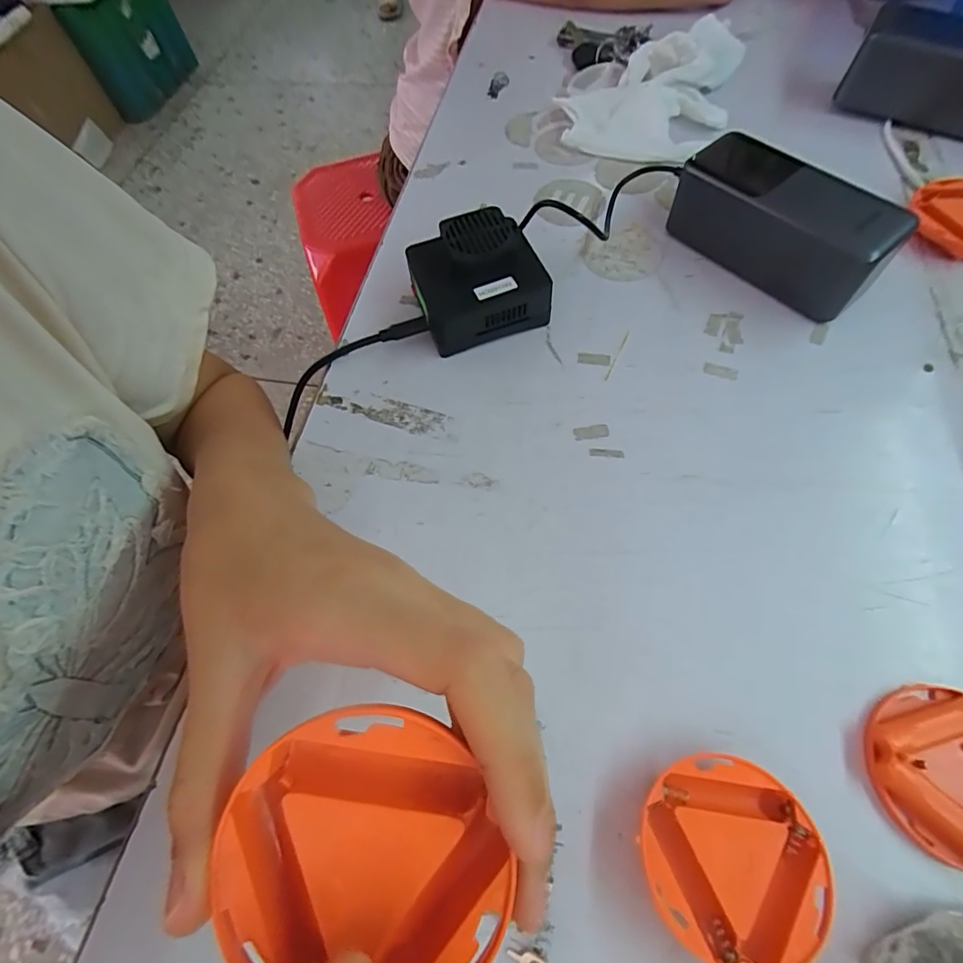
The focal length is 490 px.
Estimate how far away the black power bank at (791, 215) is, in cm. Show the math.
Opposite edges: (680, 172), (880, 273)
Physical span ≈ 14.6 cm
Span in pixels = √((880 − 680)² + (273 − 172)²) = 224 px
Depth = focal length × physical span / span in pixels = 490 × 14.6 / 224 = 31.9 cm
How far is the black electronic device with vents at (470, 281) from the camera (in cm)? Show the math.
Opposite edges: (416, 297), (539, 258)
Physical span ≈ 8.2 cm
Span in pixels = √((539 − 416)² + (297 − 258)²) = 129 px
Depth = focal length × physical span / span in pixels = 490 × 8.2 / 129 = 31.1 cm
